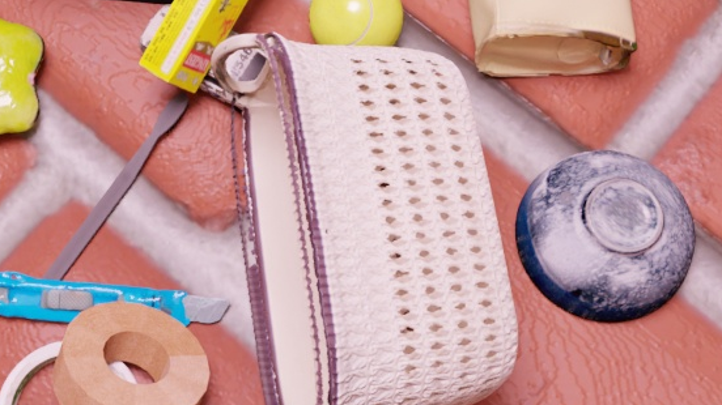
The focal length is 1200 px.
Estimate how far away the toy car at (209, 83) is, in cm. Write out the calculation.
Opposite edges: (144, 27), (259, 81)
Actual size ≈ 8.9 cm
Size in the image = sqrt((259 - 144)^2 + (81 - 27)^2) = 127 px
Distance from the camera = focal length * actual size / size in the image = 1200 * 8.9 / 127 = 84.1 cm
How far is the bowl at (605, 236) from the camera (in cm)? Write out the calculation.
Opposite edges: (516, 236), (695, 236)
Actual size ≈ 11.5 cm
Size in the image = 695 - 516 = 179 px
Distance from the camera = focal length * actual size / size in the image = 1200 * 11.5 / 179 = 77.1 cm
